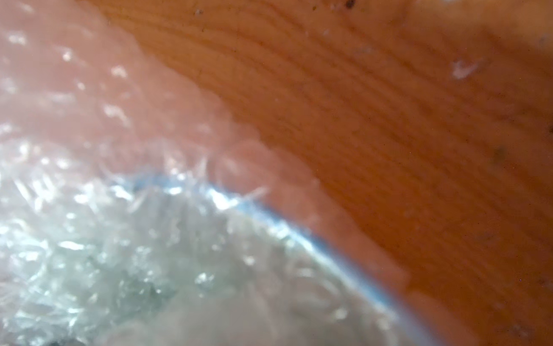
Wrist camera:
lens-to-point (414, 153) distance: 3.4 inches.
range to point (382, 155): 3.5 inches.
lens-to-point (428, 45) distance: 3.3 inches.
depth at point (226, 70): 4.1 inches.
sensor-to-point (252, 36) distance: 4.0 inches.
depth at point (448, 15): 3.2 inches.
